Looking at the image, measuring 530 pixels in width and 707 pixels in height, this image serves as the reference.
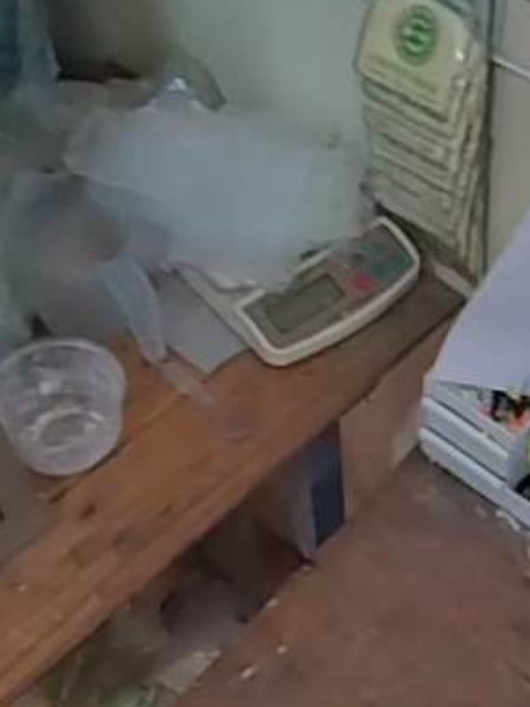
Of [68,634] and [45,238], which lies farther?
[45,238]

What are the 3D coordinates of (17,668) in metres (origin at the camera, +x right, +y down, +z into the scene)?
(-0.162, 0.209, 0.712)

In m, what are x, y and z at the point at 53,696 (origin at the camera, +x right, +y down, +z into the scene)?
(-0.218, 0.358, 1.110)

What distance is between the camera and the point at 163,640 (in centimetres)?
115.7

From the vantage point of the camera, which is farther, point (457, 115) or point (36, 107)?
point (36, 107)

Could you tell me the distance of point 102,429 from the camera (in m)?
0.81

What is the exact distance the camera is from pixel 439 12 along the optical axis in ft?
2.37

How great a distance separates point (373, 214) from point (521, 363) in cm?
19.3

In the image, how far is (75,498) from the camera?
0.78m

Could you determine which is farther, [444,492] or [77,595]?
[444,492]

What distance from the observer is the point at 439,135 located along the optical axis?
0.74 metres

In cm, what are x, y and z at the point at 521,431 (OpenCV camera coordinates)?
(19.2, 5.8, 77.5)

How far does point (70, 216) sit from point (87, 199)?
0.02 m

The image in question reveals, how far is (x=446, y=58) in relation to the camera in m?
0.72

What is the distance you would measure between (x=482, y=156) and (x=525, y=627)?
35.6cm

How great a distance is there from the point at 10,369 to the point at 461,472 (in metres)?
0.36

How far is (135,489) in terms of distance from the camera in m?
0.79

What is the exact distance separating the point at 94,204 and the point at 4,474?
257 mm

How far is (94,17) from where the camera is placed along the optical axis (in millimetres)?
1063

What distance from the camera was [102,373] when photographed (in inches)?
32.06

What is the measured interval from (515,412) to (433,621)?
17.2 centimetres
